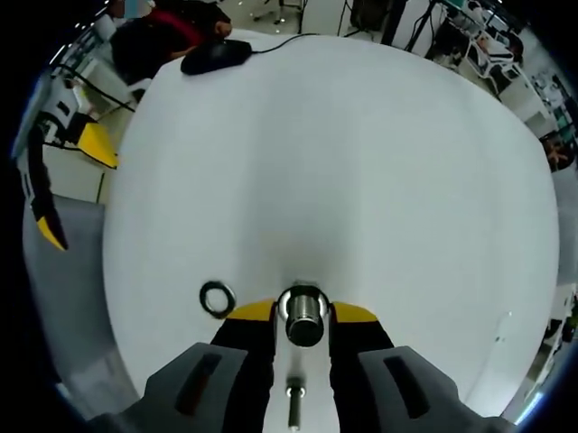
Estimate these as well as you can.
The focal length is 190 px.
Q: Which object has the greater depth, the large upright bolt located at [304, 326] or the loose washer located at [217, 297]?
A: The loose washer.
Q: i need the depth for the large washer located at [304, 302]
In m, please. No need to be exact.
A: Around 0.10 meters.
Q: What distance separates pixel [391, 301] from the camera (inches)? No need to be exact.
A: Around 6 inches.
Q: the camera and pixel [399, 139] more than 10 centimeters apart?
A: Yes.
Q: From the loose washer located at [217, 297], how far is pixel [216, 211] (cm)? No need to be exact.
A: Around 7 centimeters.
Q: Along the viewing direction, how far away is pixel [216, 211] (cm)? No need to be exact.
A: Around 16 centimeters.
